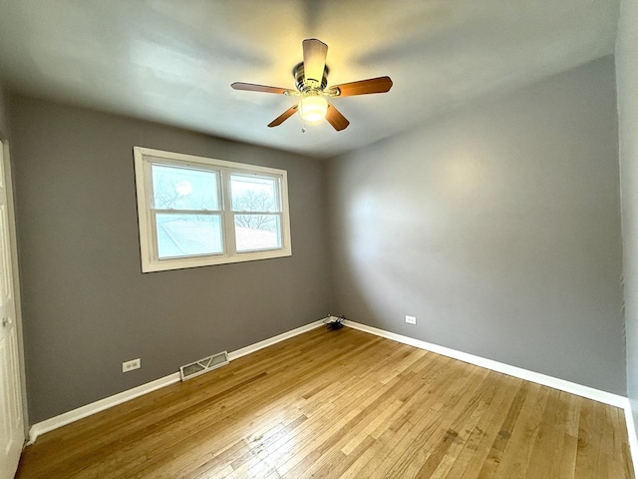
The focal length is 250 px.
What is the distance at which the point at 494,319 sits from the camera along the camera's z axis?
96.7 inches

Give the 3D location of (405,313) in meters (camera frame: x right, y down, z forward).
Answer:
(1.08, 0.93, 3.15)

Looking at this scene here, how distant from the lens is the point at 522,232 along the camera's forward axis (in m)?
2.26

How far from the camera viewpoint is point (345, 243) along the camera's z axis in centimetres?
382

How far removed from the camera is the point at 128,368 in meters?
2.30

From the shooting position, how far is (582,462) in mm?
1481

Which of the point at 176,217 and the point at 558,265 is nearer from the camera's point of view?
the point at 558,265

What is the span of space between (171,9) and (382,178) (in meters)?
2.57

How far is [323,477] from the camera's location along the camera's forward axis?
4.79 feet

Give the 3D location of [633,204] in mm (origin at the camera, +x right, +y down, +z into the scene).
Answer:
(1778, -200, 1420)

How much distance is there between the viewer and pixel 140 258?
239 centimetres

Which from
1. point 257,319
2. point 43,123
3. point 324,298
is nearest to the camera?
point 43,123

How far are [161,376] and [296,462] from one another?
1.68 metres

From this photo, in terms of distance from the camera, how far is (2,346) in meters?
1.49

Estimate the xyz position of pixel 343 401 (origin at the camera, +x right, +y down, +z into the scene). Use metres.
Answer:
(0.21, 1.37, 2.13)

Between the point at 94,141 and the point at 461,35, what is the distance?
293cm

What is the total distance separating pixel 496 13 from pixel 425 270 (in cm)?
226

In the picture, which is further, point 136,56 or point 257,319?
point 257,319

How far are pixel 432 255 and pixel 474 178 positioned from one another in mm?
917

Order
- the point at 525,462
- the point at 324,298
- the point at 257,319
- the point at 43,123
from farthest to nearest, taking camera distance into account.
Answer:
1. the point at 324,298
2. the point at 257,319
3. the point at 43,123
4. the point at 525,462

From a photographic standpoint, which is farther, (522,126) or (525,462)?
(522,126)

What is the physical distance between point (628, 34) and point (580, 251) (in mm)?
1438

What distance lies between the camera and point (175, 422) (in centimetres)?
197
